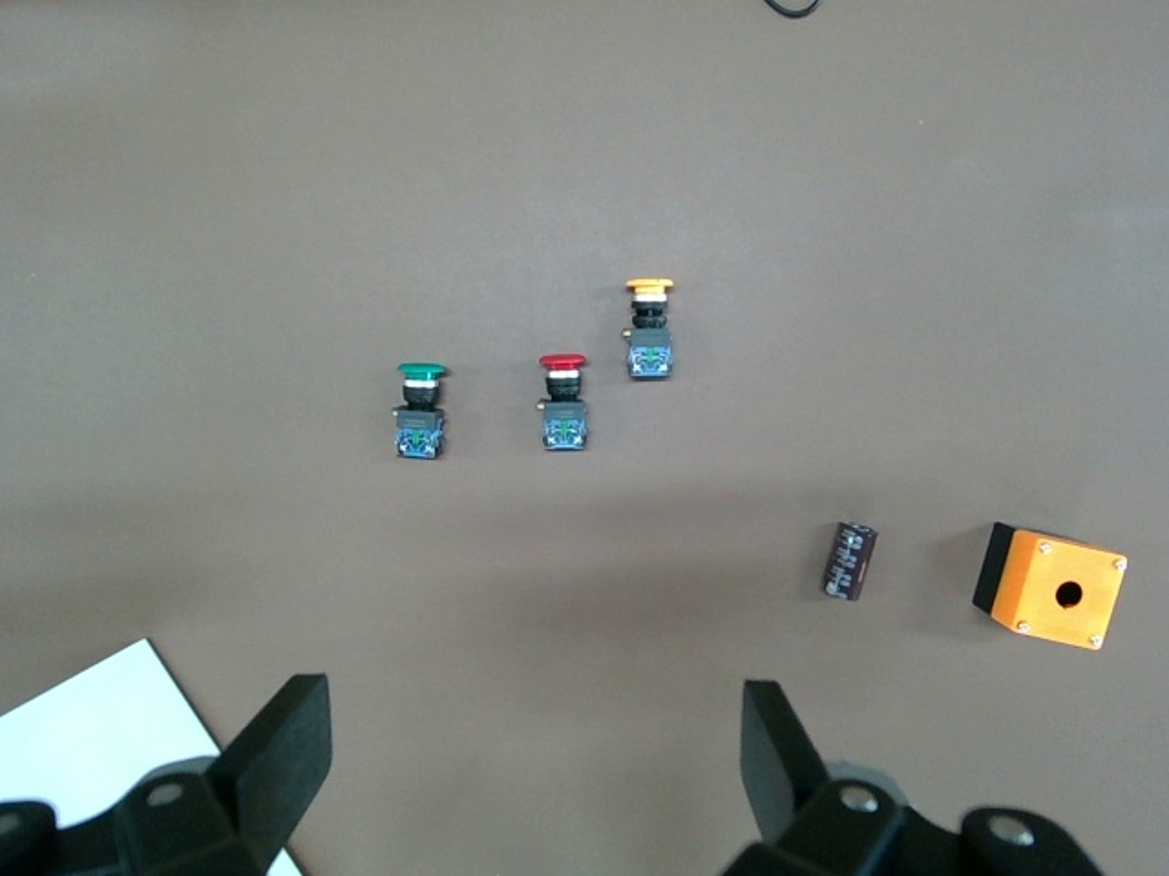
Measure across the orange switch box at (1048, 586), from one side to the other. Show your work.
Physical span ≈ 8.1 cm
Opposite edges: (1035, 635), (1062, 537)
Span in the image = √((1062 − 1035)² + (635 − 537)²) = 102 px
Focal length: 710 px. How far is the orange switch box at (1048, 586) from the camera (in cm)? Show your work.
Distance = focal length × physical span ÷ span in the image = 710 × 8.1 ÷ 102 = 56.4 cm
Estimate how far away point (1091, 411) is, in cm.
59.5
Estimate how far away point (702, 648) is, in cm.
63.0
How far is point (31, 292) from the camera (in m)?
0.61
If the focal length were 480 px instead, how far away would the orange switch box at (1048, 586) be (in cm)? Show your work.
Distance = focal length × physical span ÷ span in the image = 480 × 8.1 ÷ 102 = 38.1 cm
